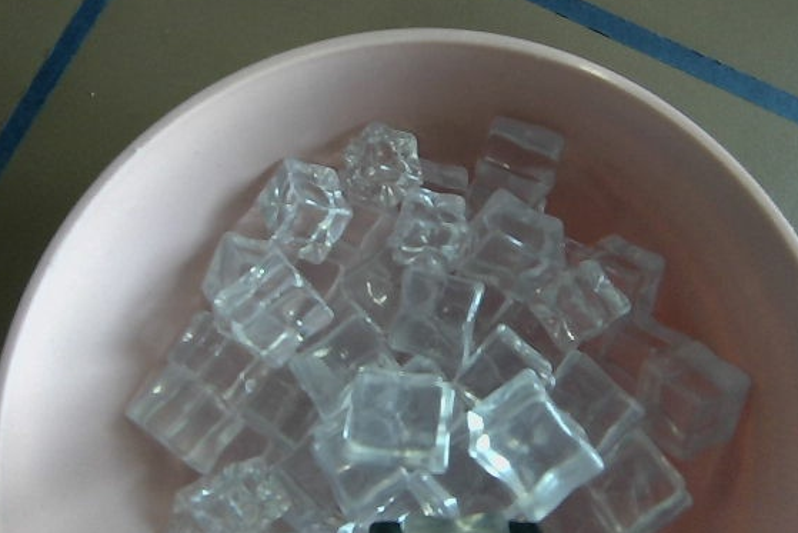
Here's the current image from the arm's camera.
Question: Which of the image's two halves, right or left, should you print if you want the ice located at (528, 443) out of the print?
Answer: Left.

Question: If this photo were flipped left to right, which half would the ice appear in, right or left?
Answer: Left.

Question: If the robot grabbed at the view's centre and missed the bowl located at (74, 479), which way should the next attempt move, left or right?
Answer: Left.

